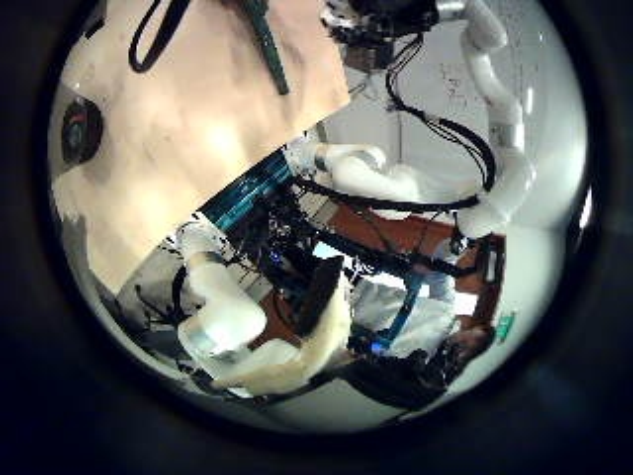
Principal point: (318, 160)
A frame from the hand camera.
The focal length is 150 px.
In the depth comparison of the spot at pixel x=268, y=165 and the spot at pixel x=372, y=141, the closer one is the spot at pixel x=268, y=165.
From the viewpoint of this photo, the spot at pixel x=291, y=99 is 0.46m away.
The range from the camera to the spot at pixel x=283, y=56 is 0.41m.
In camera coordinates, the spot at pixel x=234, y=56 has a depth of 0.30m.
